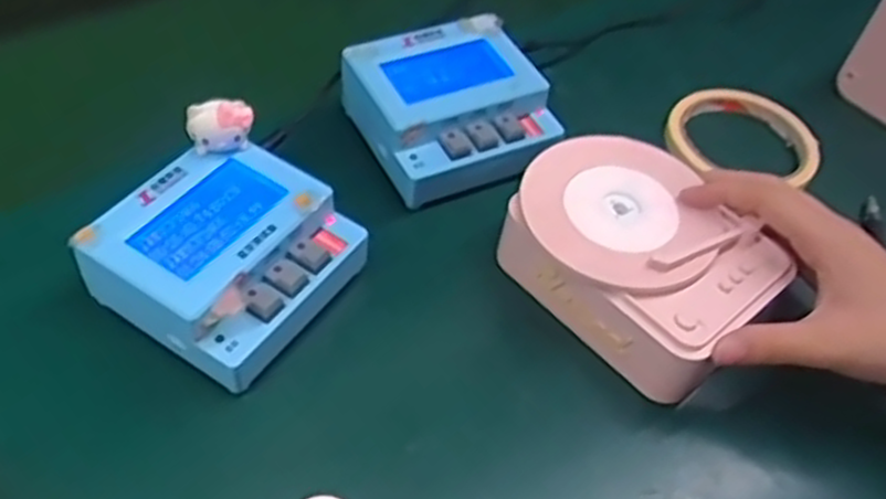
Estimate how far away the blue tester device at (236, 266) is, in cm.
40.8
